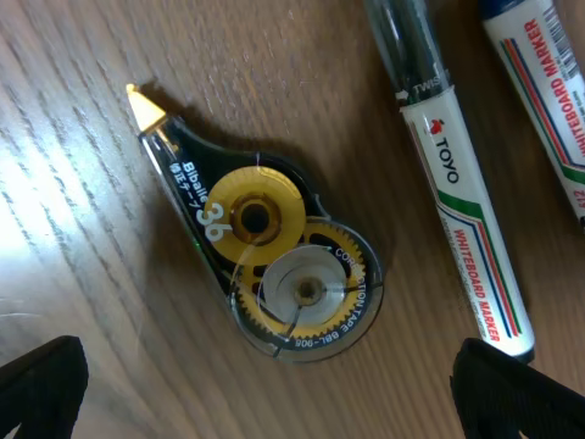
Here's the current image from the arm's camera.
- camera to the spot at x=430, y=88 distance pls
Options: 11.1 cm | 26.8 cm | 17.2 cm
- 11.1 cm
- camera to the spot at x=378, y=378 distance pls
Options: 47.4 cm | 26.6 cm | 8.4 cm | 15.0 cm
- 15.0 cm
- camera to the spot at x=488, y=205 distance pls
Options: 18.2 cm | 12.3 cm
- 12.3 cm
